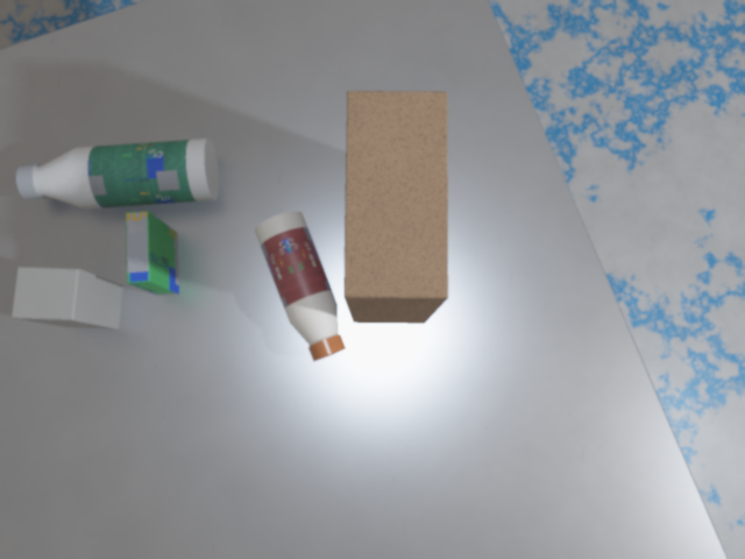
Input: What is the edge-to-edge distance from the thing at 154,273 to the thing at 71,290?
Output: 3.2 centimeters
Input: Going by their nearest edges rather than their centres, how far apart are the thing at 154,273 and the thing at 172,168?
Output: 2.1 centimeters
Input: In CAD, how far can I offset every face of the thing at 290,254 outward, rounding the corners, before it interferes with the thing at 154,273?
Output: 7.3 centimeters
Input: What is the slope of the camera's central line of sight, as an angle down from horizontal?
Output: 81°
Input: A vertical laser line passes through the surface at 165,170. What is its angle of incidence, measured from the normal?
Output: 16°
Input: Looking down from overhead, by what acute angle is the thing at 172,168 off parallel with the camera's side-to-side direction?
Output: 4°
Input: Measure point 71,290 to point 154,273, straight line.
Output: 6.0 centimeters
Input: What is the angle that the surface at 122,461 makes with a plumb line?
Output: 90°
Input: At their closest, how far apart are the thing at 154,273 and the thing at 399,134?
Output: 15.4 centimeters
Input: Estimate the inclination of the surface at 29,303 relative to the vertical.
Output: 90°
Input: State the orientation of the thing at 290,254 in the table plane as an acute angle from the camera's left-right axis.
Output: 68°
